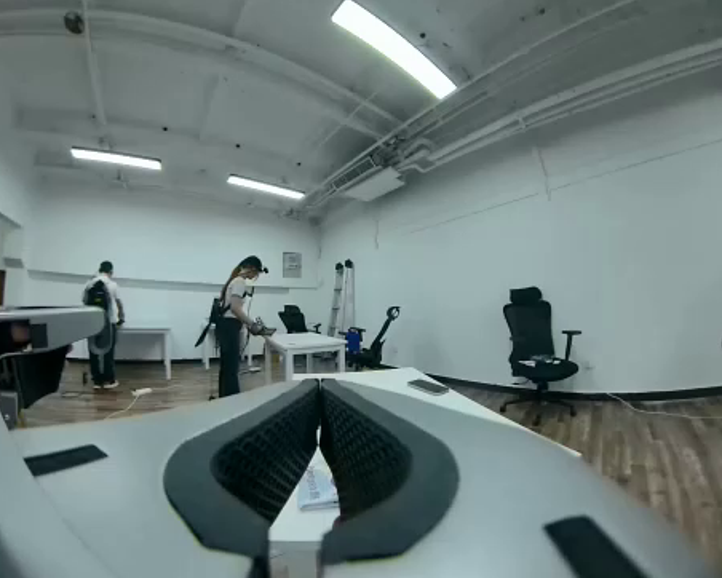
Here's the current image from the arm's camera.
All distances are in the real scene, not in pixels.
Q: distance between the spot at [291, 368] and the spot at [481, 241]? 261 cm
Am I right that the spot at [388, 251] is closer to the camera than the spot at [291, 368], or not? no
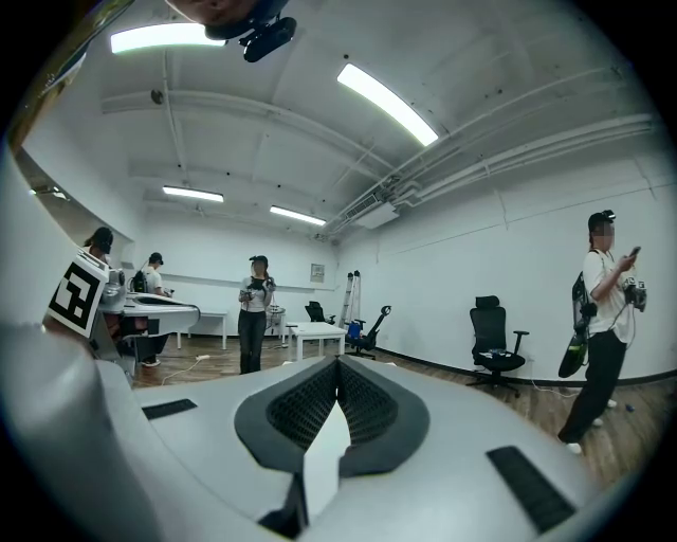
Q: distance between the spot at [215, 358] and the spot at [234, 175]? 349 cm
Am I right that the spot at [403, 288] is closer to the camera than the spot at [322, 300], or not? yes
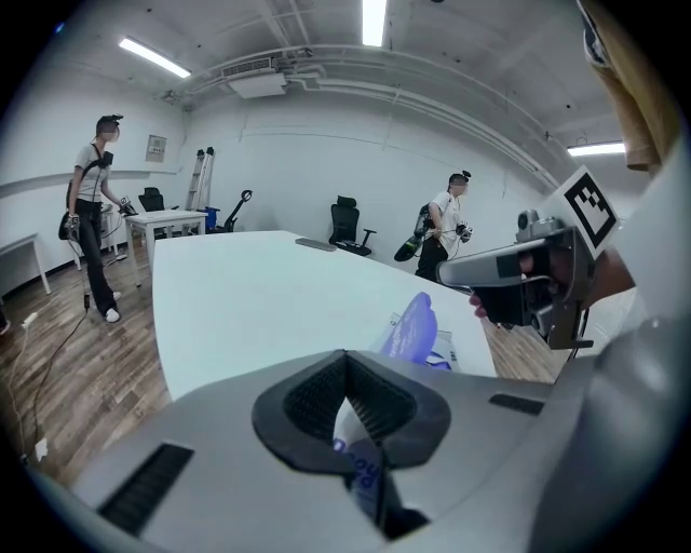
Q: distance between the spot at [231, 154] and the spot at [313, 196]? 193 cm
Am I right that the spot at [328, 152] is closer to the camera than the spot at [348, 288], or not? no
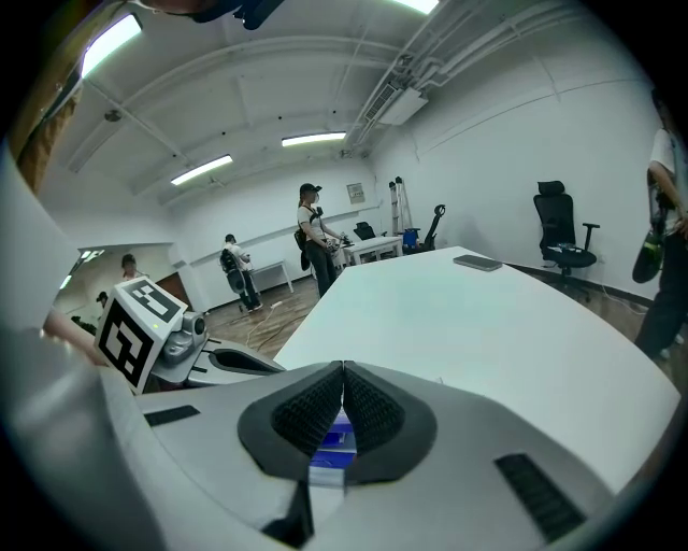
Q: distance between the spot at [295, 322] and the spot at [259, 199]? 336 cm
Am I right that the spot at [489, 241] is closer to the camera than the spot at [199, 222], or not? yes
